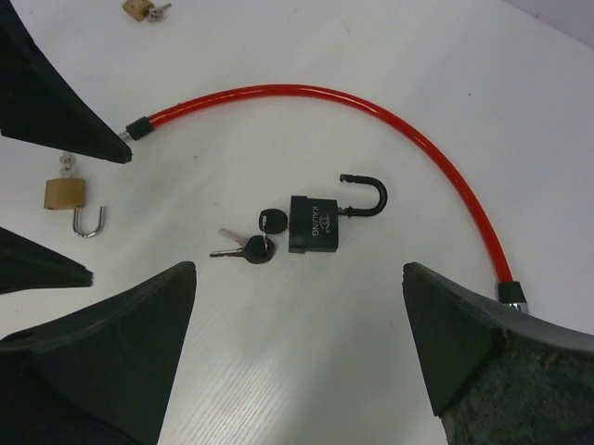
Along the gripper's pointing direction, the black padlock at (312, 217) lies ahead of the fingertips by fifteen centimetres.
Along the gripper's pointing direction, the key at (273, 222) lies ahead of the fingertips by fifteen centimetres.
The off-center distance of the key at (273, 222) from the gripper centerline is three centimetres left.
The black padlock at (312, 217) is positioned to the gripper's right.
